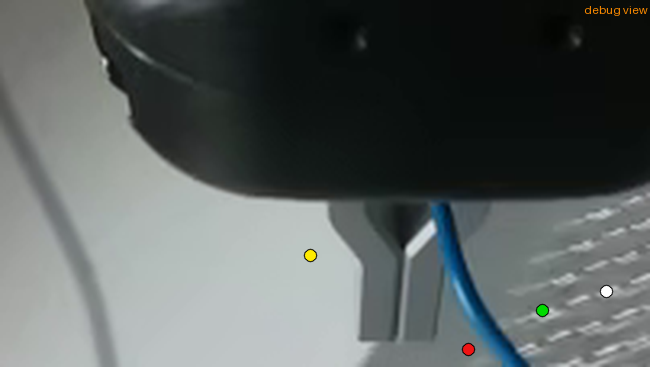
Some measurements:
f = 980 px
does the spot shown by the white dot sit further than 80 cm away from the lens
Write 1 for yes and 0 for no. 0
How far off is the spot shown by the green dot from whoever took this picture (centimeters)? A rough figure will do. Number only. 42
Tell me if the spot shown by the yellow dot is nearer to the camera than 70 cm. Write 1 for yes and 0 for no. 1
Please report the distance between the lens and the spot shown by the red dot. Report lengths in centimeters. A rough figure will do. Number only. 41
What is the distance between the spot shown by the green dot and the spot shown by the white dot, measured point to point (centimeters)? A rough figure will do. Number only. 3
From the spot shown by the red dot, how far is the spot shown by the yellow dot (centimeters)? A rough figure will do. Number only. 10
